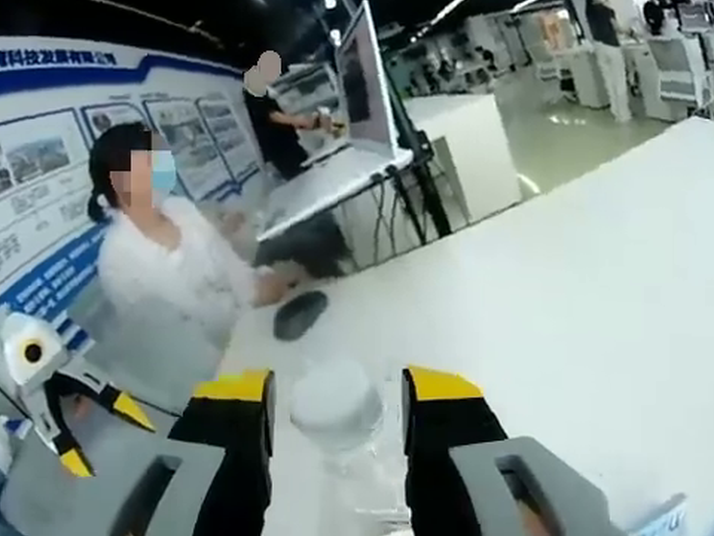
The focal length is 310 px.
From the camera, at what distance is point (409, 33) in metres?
3.630

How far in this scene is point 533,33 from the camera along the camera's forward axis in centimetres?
288.5

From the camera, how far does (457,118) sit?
1.604 meters

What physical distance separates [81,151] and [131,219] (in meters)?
1.478

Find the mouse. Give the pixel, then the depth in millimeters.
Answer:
(299, 313), 463 millimeters

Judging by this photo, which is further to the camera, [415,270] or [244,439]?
[415,270]

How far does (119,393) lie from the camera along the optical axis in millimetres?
223

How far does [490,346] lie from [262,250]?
1.511m

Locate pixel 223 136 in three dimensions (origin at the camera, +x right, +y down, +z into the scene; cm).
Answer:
(-164.0, -160.2, 338.7)

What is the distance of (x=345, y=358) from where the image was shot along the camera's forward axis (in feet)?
1.237

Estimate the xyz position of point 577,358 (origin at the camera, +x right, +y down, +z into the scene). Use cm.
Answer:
(20.4, 9.0, 23.0)

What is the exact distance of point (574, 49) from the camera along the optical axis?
2.434m

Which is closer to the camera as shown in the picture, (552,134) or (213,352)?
(213,352)

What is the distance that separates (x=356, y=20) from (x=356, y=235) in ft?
5.111

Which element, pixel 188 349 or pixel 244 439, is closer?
pixel 244 439

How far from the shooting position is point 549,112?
321.8 cm

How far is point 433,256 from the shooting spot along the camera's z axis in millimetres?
484

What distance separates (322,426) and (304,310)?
368 mm
